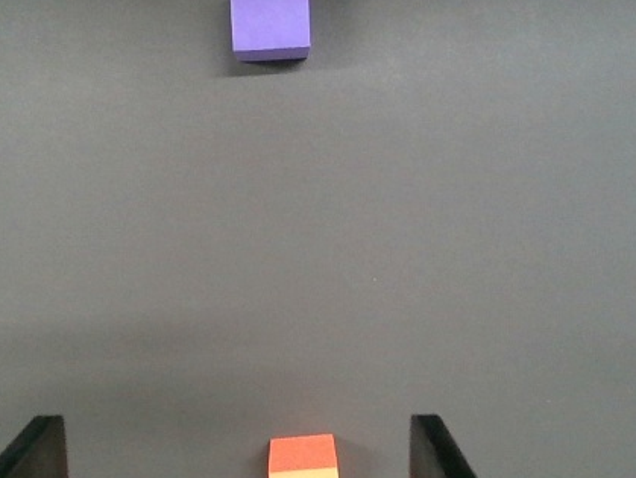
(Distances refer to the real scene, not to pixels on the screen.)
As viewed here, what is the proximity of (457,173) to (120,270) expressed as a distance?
12.62 inches

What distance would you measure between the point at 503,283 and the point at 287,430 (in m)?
0.25

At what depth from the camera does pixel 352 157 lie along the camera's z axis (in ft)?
1.74

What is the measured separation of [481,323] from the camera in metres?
0.56

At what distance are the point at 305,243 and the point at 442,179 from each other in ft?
0.44

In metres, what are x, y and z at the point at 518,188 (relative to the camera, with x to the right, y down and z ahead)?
(0.178, -0.045, 0.542)

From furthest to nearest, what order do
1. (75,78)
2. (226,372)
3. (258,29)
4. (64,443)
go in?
(226,372)
(75,78)
(258,29)
(64,443)

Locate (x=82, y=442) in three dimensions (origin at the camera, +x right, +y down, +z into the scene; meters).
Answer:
(-0.231, 0.201, 0.561)

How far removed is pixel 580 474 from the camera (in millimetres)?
589

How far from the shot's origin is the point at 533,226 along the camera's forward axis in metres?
0.55

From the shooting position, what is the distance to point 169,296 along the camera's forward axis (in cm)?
54.2

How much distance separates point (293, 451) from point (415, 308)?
0.570 feet

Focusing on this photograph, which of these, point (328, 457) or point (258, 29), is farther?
point (328, 457)

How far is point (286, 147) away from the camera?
52.6cm

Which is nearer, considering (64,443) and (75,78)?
(64,443)

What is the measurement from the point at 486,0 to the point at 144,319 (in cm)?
41.8

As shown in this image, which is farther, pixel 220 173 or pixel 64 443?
pixel 220 173

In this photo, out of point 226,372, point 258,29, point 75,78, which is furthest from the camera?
point 226,372

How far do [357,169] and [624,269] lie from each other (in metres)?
0.26

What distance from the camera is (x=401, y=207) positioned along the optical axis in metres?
0.54

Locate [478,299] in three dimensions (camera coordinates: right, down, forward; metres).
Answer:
(0.147, 0.056, 0.556)

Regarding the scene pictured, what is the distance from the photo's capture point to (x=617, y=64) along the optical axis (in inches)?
20.81

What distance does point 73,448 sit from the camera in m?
0.56
